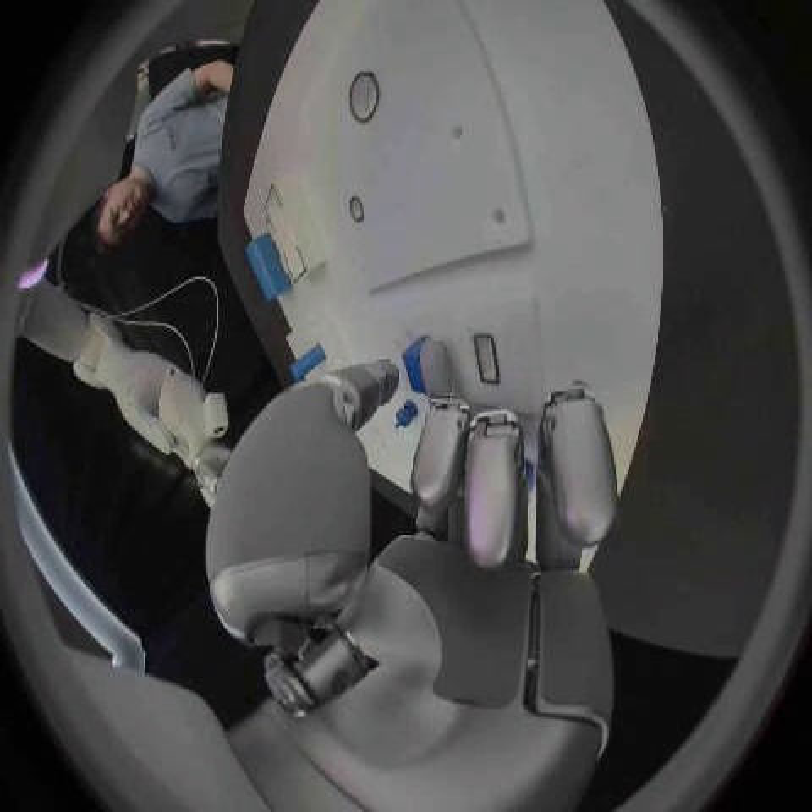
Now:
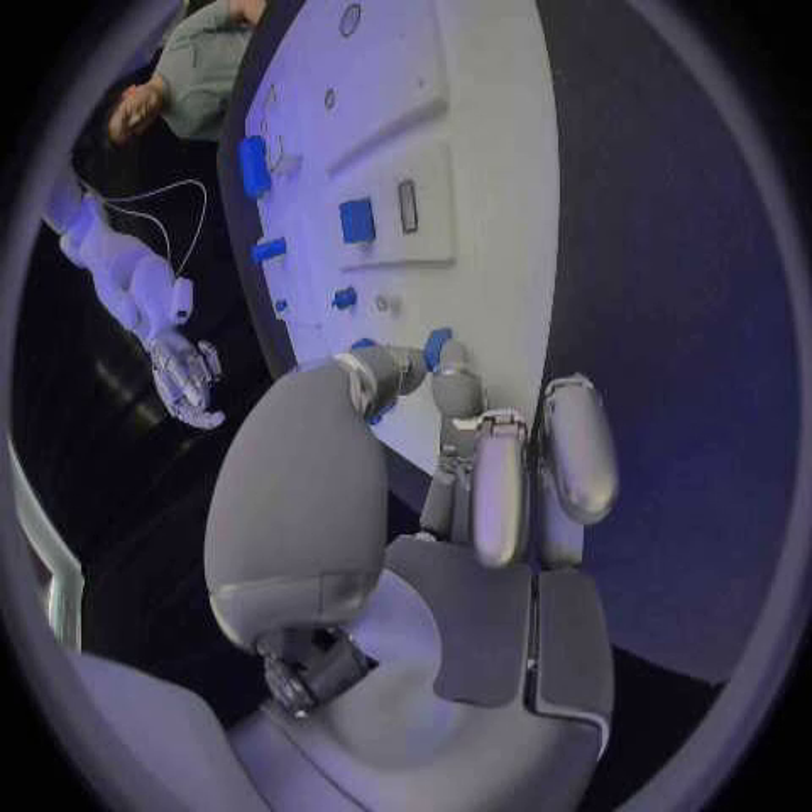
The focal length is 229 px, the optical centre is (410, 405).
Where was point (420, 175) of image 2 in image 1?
[500, 327]
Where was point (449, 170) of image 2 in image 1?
[534, 324]
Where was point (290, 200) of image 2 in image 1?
[321, 307]
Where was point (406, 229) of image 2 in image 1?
[485, 379]
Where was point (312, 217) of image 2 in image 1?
[355, 331]
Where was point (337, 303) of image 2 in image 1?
[401, 423]
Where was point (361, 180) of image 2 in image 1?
[419, 312]
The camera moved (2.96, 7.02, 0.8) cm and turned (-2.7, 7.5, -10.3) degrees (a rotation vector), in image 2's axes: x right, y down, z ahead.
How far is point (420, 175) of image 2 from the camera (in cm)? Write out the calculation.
In image 1: (500, 327)
Lens distortion: too large to triangulate
Estimated depth ≈ 9.8 cm
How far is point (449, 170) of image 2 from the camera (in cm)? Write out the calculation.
In image 1: (534, 324)
Lens distortion: too large to triangulate
Estimated depth ≈ 9.1 cm
